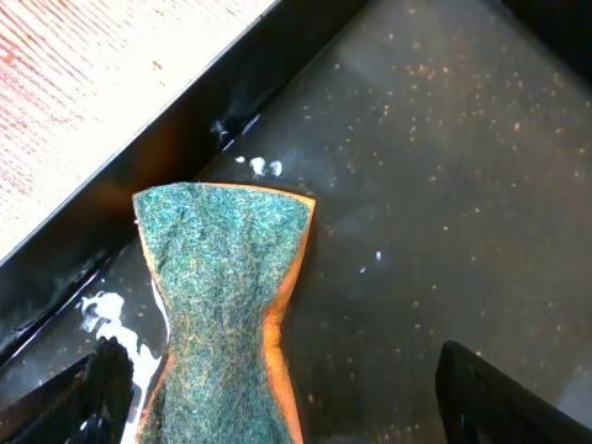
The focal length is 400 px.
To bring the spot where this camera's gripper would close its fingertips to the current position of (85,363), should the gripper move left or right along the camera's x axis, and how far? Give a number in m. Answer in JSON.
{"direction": "left", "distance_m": 0.039}

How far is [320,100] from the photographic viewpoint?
0.148m

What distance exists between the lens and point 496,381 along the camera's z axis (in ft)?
0.239

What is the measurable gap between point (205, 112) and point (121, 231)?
0.047 m

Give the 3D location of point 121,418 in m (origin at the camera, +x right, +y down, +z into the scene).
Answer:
(-0.040, 0.045, 0.089)

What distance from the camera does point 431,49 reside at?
0.505 feet

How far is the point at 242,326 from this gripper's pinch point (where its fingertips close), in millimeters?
16

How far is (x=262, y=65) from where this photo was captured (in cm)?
12.4

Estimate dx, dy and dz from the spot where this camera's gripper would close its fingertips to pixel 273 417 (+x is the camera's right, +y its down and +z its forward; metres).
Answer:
(-0.002, 0.017, 0.008)

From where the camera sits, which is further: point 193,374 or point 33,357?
point 33,357

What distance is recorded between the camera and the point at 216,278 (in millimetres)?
104

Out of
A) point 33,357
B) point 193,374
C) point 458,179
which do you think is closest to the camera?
point 193,374

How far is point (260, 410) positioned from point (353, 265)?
59 mm

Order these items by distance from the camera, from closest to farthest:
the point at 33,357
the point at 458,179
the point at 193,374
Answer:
the point at 193,374
the point at 33,357
the point at 458,179

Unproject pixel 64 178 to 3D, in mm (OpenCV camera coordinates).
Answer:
(-81, -15, 137)

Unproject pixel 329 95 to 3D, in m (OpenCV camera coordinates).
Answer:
(0.012, -0.047, 0.148)

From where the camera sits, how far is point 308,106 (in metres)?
0.147

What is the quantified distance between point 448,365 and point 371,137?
0.086 m

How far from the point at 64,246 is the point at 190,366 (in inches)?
1.87

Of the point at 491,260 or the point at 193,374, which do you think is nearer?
the point at 193,374

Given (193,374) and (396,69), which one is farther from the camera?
(396,69)

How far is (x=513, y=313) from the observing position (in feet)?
0.477

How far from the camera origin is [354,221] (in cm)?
14.4

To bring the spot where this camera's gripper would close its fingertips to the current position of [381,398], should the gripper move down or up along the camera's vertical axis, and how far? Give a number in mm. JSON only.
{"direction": "down", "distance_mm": 27}

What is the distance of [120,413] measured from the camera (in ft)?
0.291

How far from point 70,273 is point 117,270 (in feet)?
0.053

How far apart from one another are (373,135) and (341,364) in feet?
0.271
